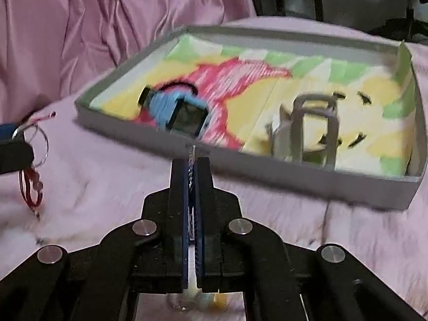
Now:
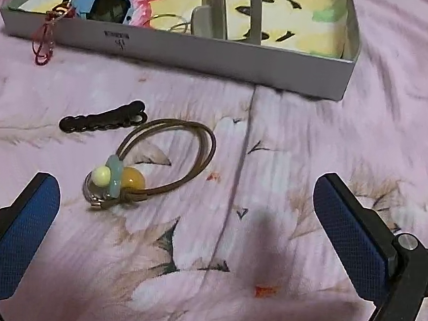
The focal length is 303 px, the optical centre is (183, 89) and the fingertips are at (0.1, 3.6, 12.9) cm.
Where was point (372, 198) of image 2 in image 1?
[422, 309]
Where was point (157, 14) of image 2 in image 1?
[233, 116]
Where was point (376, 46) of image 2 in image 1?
out of view
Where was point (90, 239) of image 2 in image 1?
out of view
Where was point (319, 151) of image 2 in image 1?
[383, 271]
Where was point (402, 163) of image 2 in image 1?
out of view
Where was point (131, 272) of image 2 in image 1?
out of view
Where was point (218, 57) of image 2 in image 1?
[296, 177]
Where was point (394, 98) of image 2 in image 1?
out of view
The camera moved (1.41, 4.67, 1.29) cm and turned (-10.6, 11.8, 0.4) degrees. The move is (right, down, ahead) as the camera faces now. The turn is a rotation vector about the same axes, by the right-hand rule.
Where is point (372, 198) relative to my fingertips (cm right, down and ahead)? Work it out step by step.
In image 1: (422, 309)
Lens distortion: too large to triangulate
Estimated depth ≈ 13.0 cm
Right of the camera ≈ 10.0 cm
Down from the camera ≈ 5.8 cm
Offset = (right, down, depth) - fingertips = (10.0, 5.8, 13.0) - (0.1, 3.6, 12.9) = (9.9, 2.2, 0.1) cm
Is that point where the fingertips would close? no
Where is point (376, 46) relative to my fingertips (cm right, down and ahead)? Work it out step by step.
In image 1: out of view, so can't triangulate
Estimated depth ≈ 25.0 cm
Right of the camera ≈ 18.7 cm
Down from the camera ≈ -4.2 cm
Offset = (right, down, depth) - fingertips = (18.7, -4.2, 25.0) - (0.1, 3.6, 12.9) = (18.6, -7.8, 12.1) cm
Is that point where the fingertips would close? no
